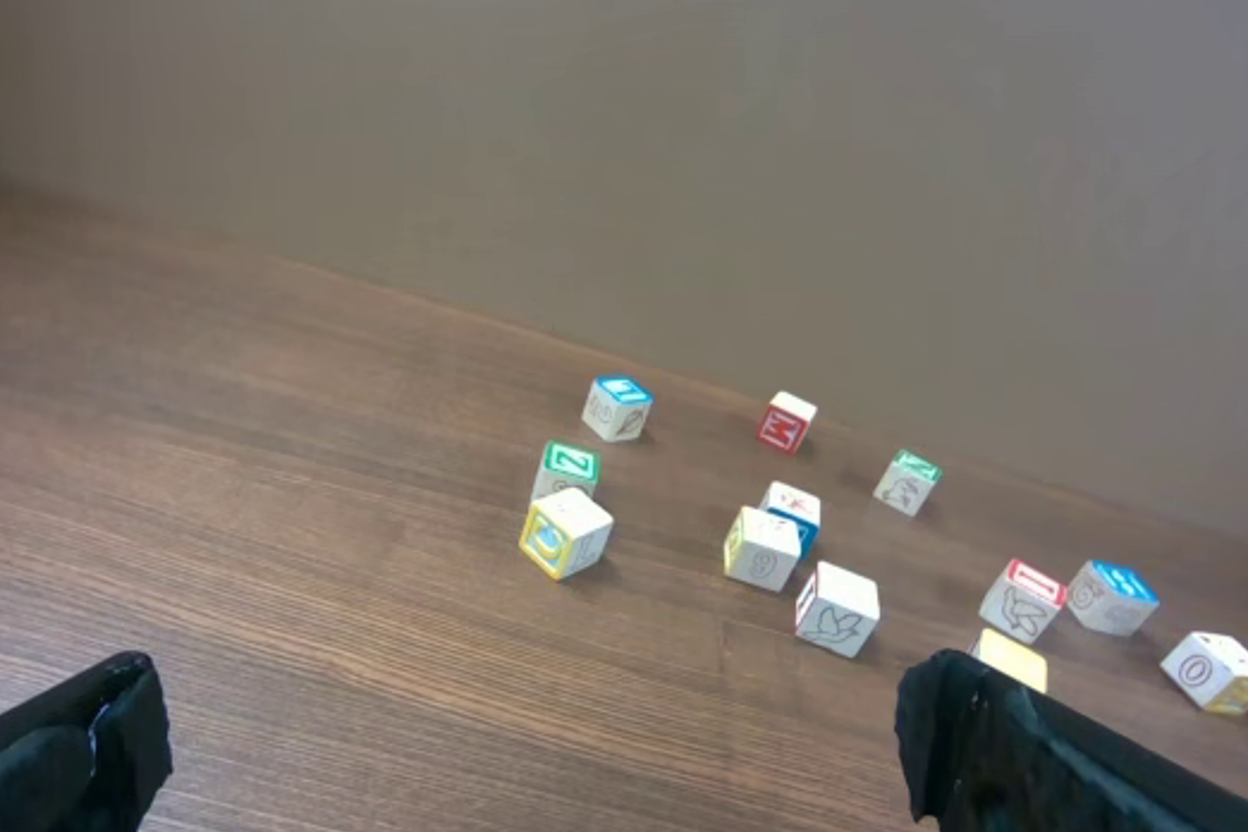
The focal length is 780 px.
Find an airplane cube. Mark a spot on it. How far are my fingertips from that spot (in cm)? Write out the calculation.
Where the fingertips would meet: at (540, 692), depth ~ 9.5 cm
Airplane cube: at (1222, 677), depth ~ 41.3 cm
Ahead = object depth - fingertip depth = 41.3 - 9.5 = 31.8 cm
Right of the fingertips ~ 36.3 cm
Down from the fingertips ~ 10.6 cm
Distance = sqrt(ahead**2 + right**2 + down**2) = sqrt(31.8**2 + 36.3**2 + 10.6**2) = 49.4 cm
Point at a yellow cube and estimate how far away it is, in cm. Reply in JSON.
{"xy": [1005, 646], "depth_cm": 37.4}
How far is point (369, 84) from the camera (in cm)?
56.2
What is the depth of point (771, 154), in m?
0.55
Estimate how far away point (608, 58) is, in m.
0.53
